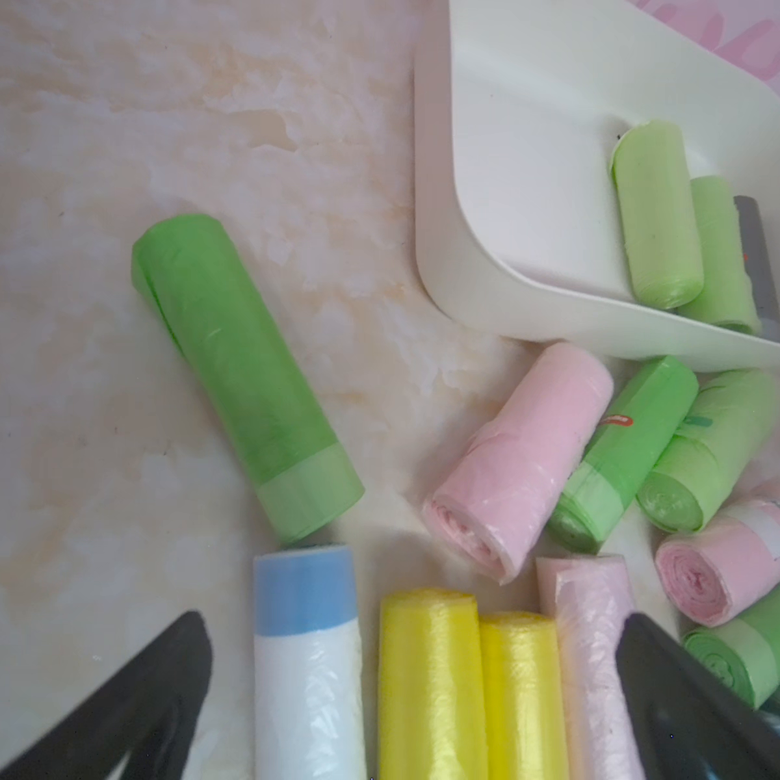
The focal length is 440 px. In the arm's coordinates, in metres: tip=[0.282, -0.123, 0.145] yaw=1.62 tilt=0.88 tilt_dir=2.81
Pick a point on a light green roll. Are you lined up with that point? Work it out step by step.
Light green roll: at (649, 155)
Spot straight below the gripper: (318, 594)
Offset right in the picture ≈ 0.252 m
Offset up in the picture ≈ 0.304 m
Picture right, in the arm's axes = (cos(yaw), sin(yaw)) = (cos(1.62), sin(1.62)) = (-0.049, 0.999)
Picture up, in the arm's axes = (-sin(yaw), cos(yaw)) = (-0.999, -0.049)
Move = offset right * picture right + offset up * picture up = 0.252 * (-0.049, 0.999) + 0.304 * (-0.999, -0.049) = (-0.316, 0.237) m
New position = tip + move = (0.282, -0.123) + (-0.316, 0.237) = (-0.034, 0.114) m
Length of the move = sqrt((-0.316)^2 + 0.237^2) = 0.395 m
Lined up (within 0.02 m)? 0.395 >= 0.02, so no
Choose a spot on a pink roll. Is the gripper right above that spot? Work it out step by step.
Pink roll: at (489, 507)
Spot straight below the gripper: (318, 594)
Offset right in the picture ≈ 0.080 m
Offset up in the picture ≈ 0.034 m
Picture right, in the arm's axes = (cos(yaw), sin(yaw)) = (cos(1.62), sin(1.62)) = (-0.049, 0.999)
Picture up, in the arm's axes = (-sin(yaw), cos(yaw)) = (-0.999, -0.049)
Move = offset right * picture right + offset up * picture up = 0.080 * (-0.049, 0.999) + 0.034 * (-0.999, -0.049) = (-0.038, 0.078) m
New position = tip + move = (0.282, -0.123) + (-0.038, 0.078) = (0.244, -0.045) m
Length of the move = sqrt((-0.038)^2 + 0.078^2) = 0.087 m
Lined up (within 0.02 m)? 0.087 >= 0.02, so no
